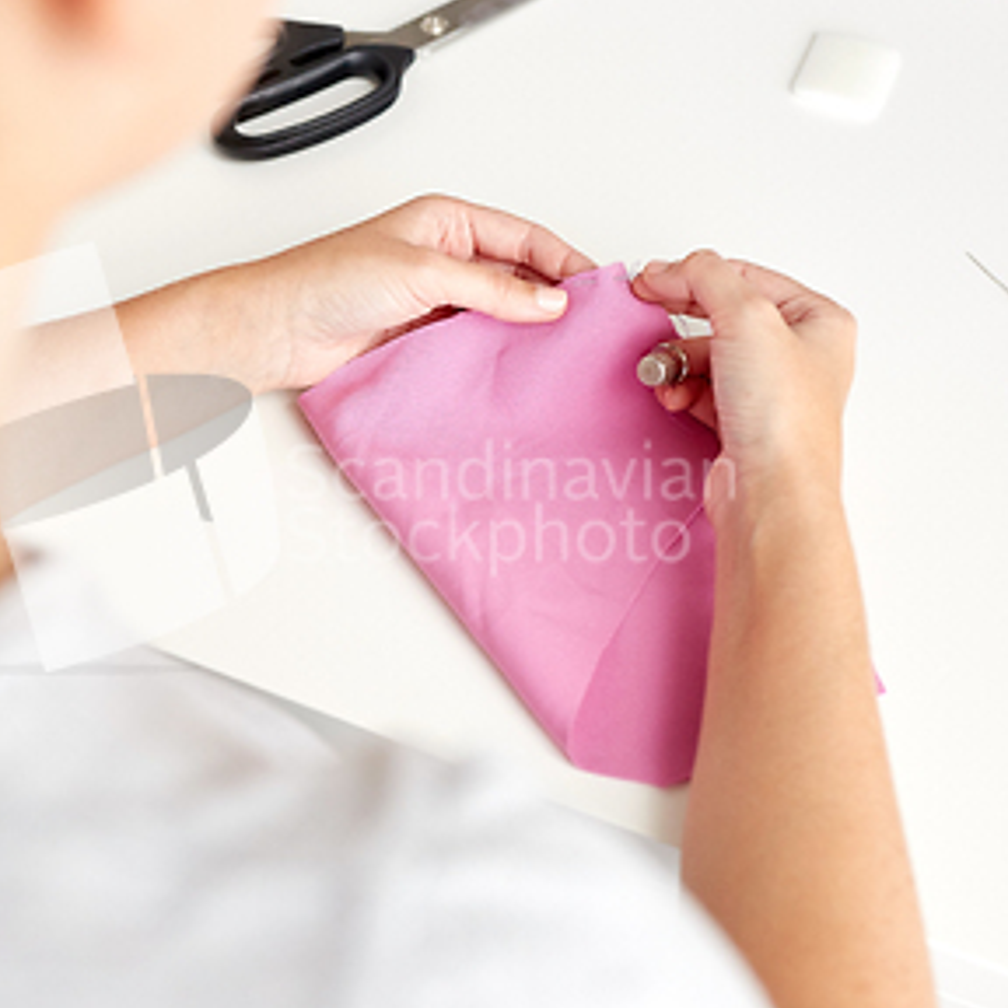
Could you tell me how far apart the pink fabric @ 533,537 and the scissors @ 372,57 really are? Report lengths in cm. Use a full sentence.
Measured point to point, the pink fabric @ 533,537 and the scissors @ 372,57 are 28.1 cm apart.
